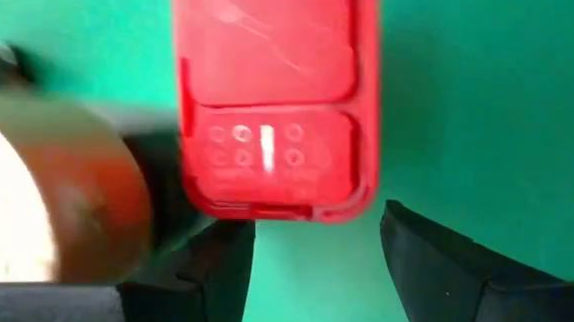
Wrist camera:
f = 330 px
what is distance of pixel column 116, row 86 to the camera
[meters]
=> Estimated at 0.189 m.
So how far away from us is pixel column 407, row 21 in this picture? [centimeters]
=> Looks like 14.5 cm.
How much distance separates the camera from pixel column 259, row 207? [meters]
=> That's 0.083 m.
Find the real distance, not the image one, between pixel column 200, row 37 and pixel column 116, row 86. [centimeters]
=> 13.7 cm or so.
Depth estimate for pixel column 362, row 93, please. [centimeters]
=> Somewhere near 7.3 cm.
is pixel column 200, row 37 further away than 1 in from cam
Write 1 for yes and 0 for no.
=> 1
